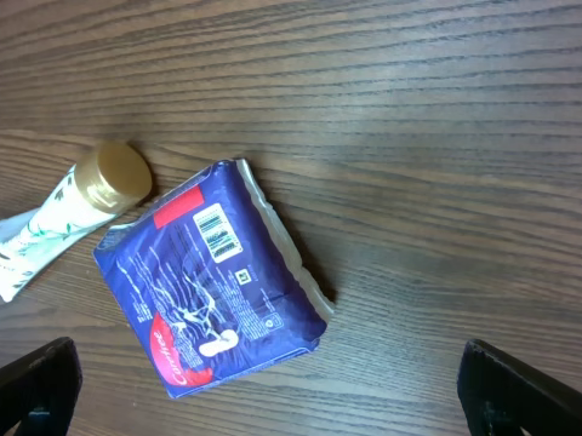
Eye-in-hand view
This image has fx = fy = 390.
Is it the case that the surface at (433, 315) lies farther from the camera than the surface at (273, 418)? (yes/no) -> no
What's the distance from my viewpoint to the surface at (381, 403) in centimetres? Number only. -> 29.5
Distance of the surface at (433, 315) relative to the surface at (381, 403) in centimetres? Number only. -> 8.2
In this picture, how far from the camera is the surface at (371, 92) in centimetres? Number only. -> 24.7
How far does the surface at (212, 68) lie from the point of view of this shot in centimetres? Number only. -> 26.8
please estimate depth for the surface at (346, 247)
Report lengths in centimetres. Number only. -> 27.4
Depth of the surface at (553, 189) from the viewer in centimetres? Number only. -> 23.5
